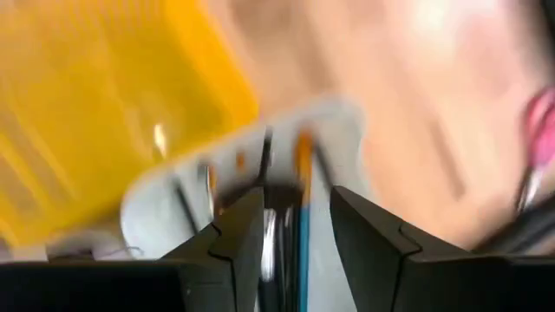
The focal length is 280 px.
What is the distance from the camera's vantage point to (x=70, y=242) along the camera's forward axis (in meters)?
0.141

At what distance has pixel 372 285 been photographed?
0.079 m

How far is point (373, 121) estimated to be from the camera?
0.813 feet

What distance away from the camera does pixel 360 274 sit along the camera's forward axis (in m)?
0.088

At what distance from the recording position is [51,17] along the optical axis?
195mm

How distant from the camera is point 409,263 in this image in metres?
0.061

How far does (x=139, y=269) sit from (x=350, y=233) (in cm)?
7.3

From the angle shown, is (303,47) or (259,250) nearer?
(259,250)

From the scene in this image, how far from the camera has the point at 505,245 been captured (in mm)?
261

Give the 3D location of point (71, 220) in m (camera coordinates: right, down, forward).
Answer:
(-0.145, 0.047, 0.200)

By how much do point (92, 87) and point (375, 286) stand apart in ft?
0.724

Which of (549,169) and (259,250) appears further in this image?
(549,169)

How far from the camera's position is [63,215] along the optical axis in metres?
0.197

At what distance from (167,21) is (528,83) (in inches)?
13.28

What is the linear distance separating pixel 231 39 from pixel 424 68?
0.567 feet

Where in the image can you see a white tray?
(173, 208)

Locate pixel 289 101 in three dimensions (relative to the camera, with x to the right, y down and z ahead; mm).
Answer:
(11, -44, 233)

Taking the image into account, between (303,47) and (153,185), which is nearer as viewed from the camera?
(153,185)
